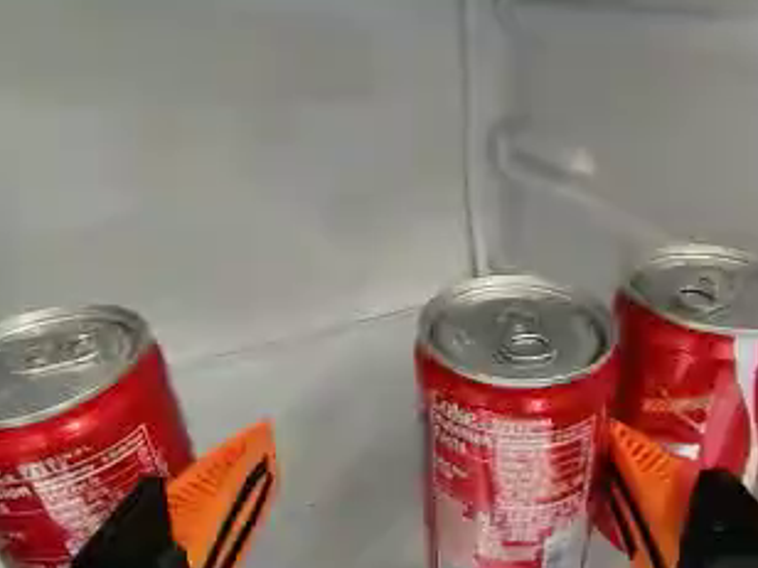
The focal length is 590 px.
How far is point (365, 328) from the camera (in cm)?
38.6
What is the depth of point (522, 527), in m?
0.16
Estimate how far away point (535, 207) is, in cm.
33.9
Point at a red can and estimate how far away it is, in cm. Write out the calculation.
Pixel: (515, 360)
Edges: (426, 449), (604, 449)
Size in the image = 604 - 426 = 178 px
Actual size: about 4.8 cm
Distance = focal length * actual size / size in the image = 590 * 4.8 / 178 = 15.9 cm
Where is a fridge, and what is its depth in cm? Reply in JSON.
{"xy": [252, 33], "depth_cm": 29.2}
